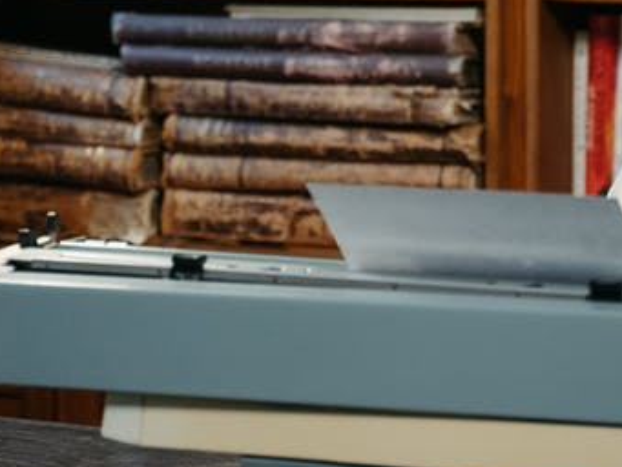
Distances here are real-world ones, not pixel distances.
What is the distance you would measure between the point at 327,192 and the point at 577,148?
170cm

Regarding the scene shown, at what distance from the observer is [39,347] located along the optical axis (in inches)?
49.4

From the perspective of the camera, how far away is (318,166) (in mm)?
2952

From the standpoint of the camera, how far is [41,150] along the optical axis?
3.07 meters

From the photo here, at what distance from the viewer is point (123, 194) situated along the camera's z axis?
3.04m

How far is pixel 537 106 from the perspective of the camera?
2773 mm

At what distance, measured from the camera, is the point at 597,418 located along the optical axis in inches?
44.3

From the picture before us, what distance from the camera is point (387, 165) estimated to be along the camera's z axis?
291 centimetres

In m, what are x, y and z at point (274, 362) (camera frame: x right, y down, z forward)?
(-0.02, 0.07, 1.19)

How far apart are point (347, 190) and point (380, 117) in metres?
1.71

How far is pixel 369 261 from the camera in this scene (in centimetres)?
124

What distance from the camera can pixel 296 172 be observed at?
2.95 meters

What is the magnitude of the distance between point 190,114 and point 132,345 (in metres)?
1.81

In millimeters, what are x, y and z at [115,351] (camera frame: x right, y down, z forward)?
(-105, 64, 1229)

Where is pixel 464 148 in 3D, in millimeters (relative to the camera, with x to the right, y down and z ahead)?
(197, -109, 2853)

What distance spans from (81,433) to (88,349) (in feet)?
1.80

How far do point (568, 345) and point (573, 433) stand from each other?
0.15ft
